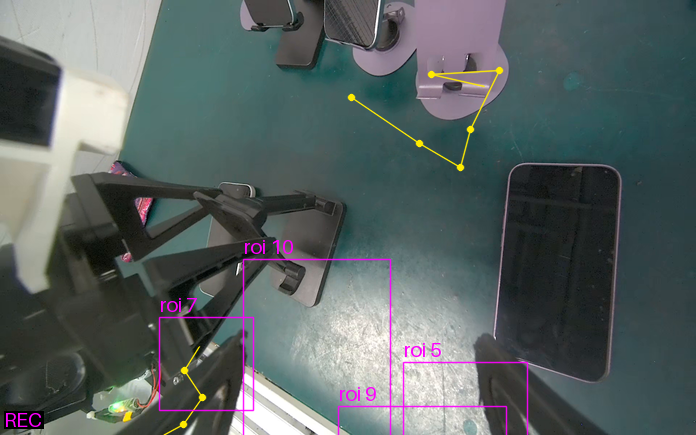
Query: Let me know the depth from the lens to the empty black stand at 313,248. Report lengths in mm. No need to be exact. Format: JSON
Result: {"estimate_mm": 279}
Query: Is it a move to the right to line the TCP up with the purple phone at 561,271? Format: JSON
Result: {"estimate": true}
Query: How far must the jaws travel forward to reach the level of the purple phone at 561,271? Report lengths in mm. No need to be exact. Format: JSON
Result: {"estimate_mm": 83}
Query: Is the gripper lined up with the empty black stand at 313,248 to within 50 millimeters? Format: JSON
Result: {"estimate": false}
